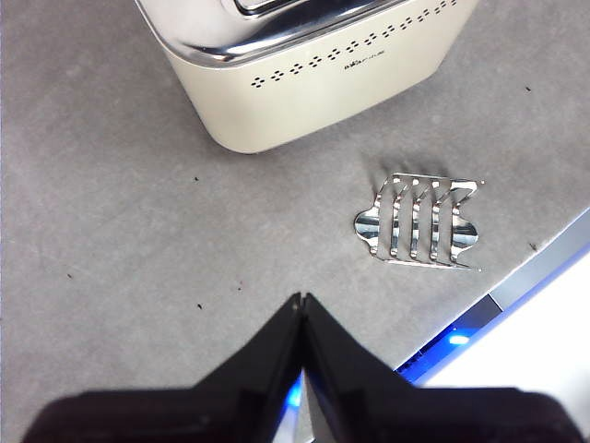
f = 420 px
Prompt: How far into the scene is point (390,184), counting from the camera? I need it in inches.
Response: 16.3 in

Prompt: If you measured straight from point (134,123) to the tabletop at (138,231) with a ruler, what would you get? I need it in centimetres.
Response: 11.0 cm

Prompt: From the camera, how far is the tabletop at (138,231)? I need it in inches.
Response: 15.8 in

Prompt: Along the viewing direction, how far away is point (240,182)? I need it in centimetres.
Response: 41.1 cm

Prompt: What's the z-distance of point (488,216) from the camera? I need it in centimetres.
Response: 41.1 cm

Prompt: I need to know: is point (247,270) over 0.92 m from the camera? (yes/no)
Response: no

